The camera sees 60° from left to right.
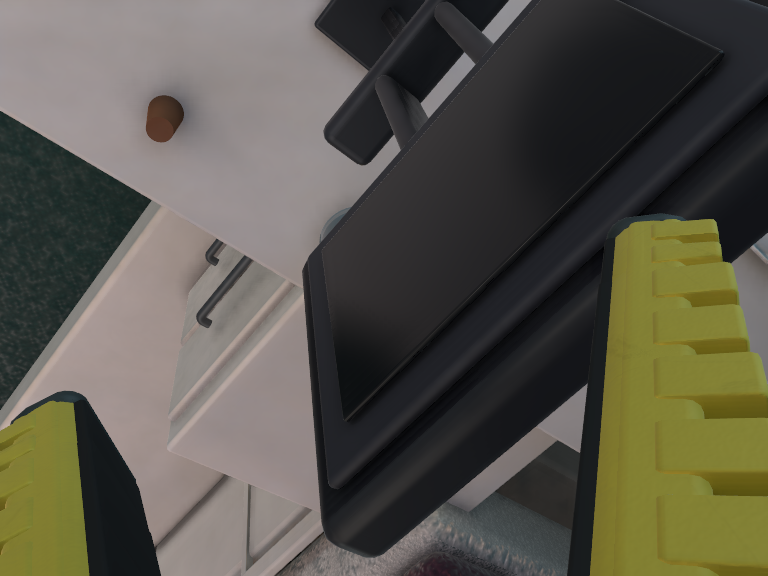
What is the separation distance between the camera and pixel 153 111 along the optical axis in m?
0.660

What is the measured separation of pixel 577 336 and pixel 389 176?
162 millimetres

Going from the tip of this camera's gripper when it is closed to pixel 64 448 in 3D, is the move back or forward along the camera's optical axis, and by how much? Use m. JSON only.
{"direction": "back", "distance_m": 0.023}

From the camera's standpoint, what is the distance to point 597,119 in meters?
0.228

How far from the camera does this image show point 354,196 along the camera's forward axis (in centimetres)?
78.2

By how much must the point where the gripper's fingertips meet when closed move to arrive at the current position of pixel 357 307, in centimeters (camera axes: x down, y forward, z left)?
(-0.7, 15.8, 0.6)

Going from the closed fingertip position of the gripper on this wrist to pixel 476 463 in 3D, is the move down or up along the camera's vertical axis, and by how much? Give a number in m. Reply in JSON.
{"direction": "down", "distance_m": 0.046}

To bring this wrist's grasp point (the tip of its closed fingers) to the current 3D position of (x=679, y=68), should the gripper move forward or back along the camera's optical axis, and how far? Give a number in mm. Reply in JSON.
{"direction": "forward", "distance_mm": 68}

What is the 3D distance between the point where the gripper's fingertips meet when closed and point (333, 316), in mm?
174

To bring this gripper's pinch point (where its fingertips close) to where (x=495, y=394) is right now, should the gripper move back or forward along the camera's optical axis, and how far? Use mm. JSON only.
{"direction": "forward", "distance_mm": 82}

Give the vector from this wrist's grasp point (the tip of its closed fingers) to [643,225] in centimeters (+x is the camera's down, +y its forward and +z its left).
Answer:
(-2.7, -1.6, -5.3)

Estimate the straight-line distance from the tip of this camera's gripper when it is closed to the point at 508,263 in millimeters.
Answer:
105

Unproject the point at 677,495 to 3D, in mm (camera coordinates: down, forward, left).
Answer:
(21, 68, -30)

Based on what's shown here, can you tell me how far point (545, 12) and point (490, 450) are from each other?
0.193 m

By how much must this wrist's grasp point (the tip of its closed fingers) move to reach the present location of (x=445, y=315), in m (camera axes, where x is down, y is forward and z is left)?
(-0.006, 0.101, -0.028)

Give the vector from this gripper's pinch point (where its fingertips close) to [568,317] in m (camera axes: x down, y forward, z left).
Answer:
(-0.007, 0.070, -0.063)

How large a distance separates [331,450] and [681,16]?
0.201 m

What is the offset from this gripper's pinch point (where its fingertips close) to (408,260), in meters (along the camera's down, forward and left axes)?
(-0.028, 0.143, -0.016)

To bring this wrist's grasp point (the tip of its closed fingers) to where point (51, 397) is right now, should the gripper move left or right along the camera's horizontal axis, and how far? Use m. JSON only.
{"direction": "left", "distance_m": 0.061}

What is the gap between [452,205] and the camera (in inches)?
10.88
